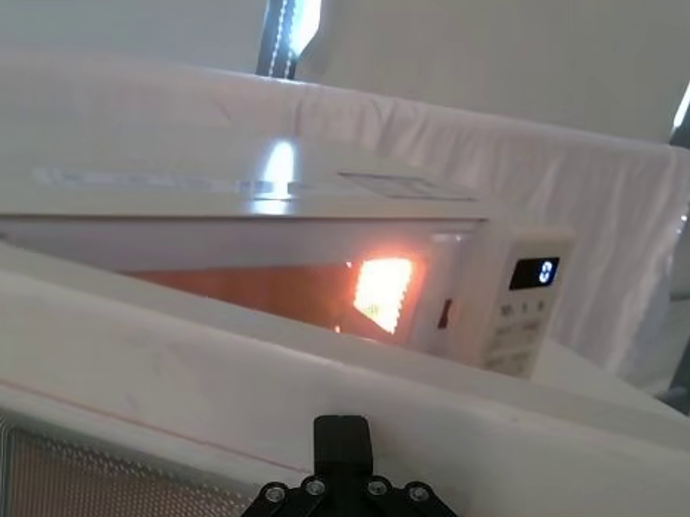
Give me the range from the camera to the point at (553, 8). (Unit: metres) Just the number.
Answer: 1.142
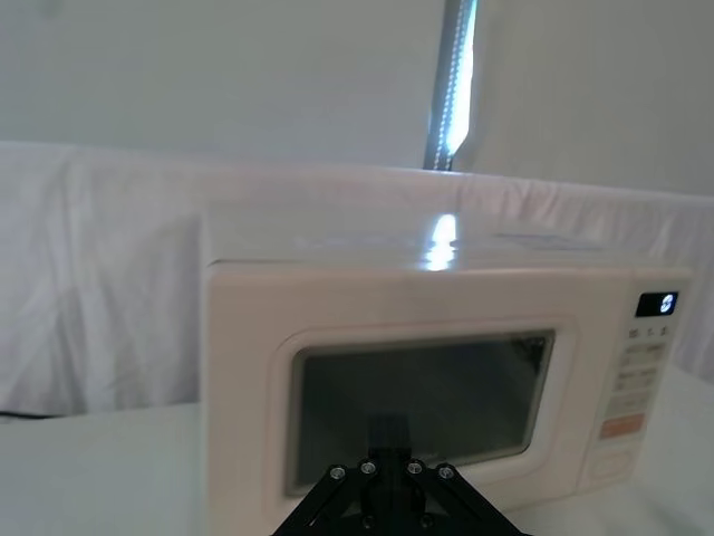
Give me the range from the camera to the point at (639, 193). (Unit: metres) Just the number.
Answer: 0.847
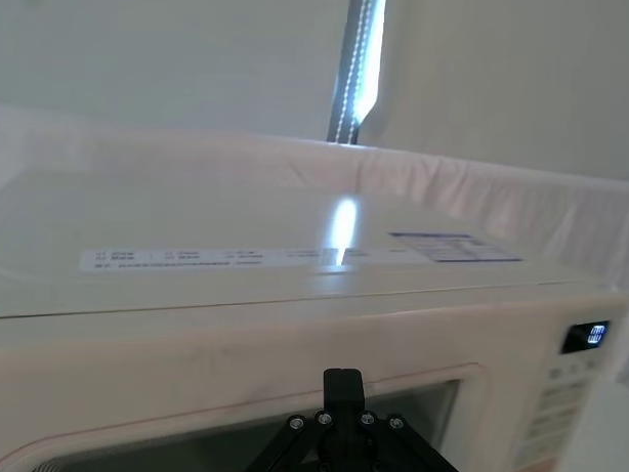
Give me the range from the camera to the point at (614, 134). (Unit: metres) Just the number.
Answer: 1.096
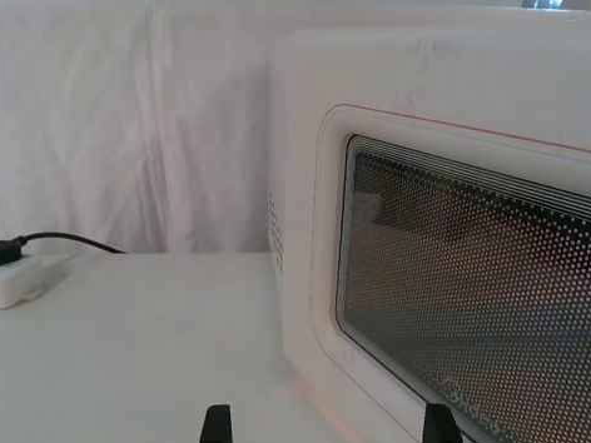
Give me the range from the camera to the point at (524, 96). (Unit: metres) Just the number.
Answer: 0.178
